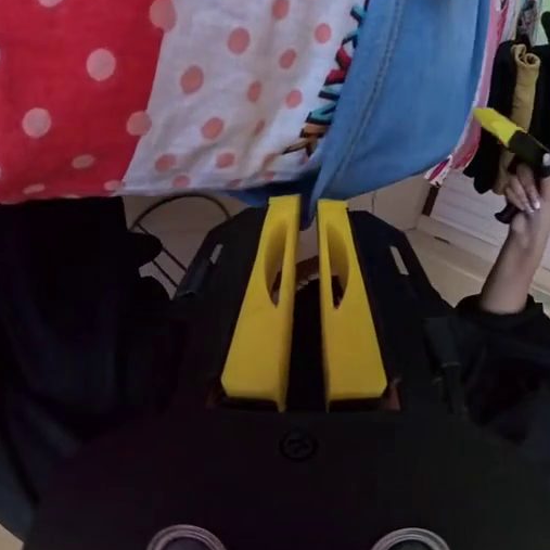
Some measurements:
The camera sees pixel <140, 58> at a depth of 68 millimetres.
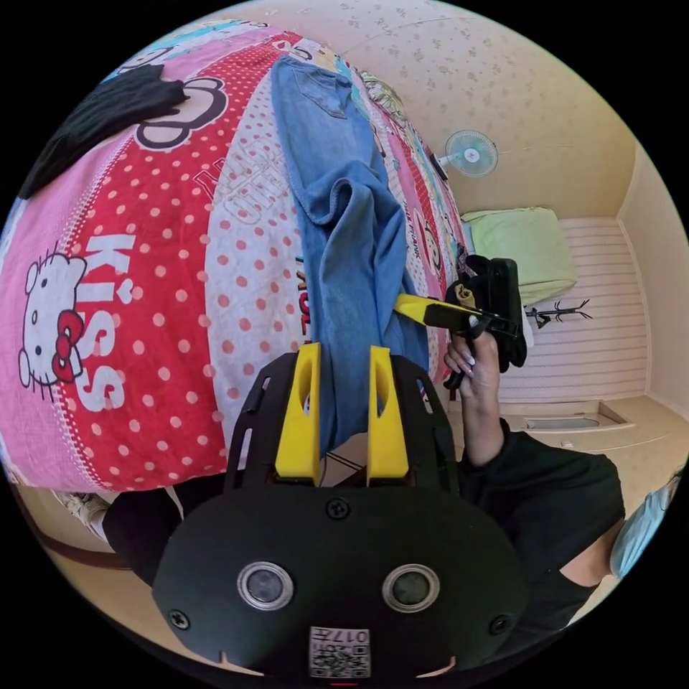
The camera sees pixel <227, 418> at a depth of 132 millimetres.
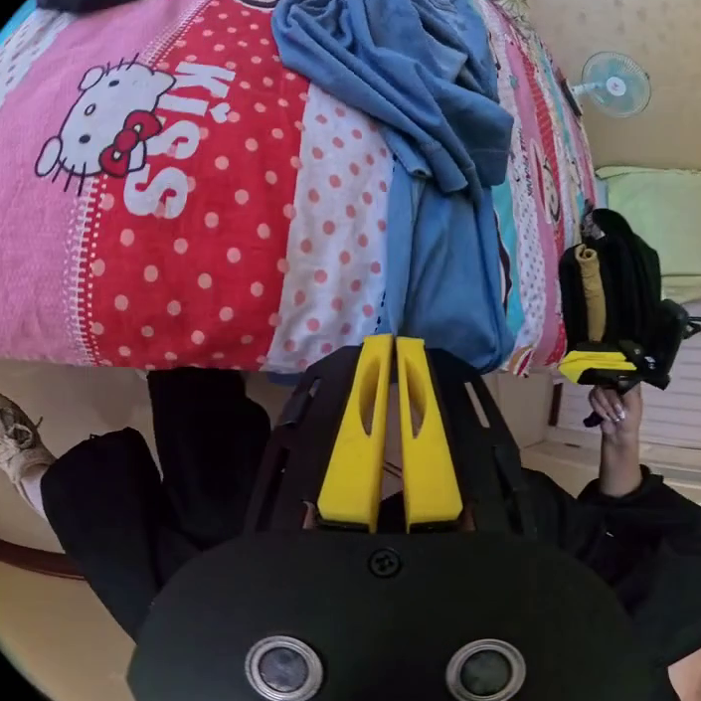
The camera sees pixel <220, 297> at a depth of 155 millimetres.
